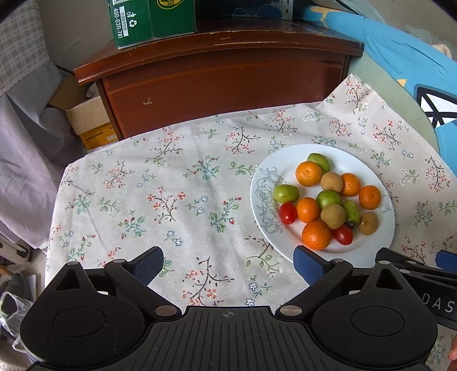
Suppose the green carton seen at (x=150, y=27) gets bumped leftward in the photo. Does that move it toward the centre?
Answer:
No
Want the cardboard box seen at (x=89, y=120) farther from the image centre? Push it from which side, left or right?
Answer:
Right
